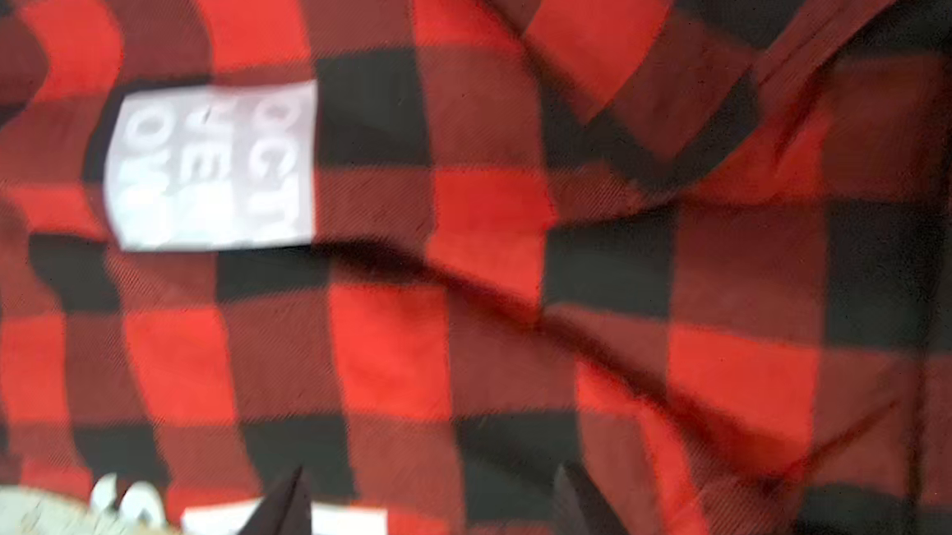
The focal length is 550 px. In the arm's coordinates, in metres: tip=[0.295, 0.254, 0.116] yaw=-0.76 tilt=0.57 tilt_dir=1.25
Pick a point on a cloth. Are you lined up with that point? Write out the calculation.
Cloth: pixel (708, 168)
Spot straight below the gripper: (498, 366)
Gap right in the image ≈ 0.064 m
Gap up in the image ≈ 0.059 m
Image right, in the arm's axes = (cos(yaw), sin(yaw)) = (cos(-0.76), sin(-0.76)) = (0.725, -0.689)
Image up, in the arm's axes = (-sin(yaw), cos(yaw)) = (0.689, 0.725)
Move = gap right · image right + gap up · image up = 0.064 · (0.725, -0.689) + 0.059 · (0.689, 0.725) = (0.087, -0.001) m
Goal = tip + move = (0.295, 0.254) + (0.087, -0.001) = (0.382, 0.253) m
Length of the move = √(0.087² + (-0.001)²) = 0.087 m
Lined up (within 0.02 m)? 0.087 ≥ 0.02, so no
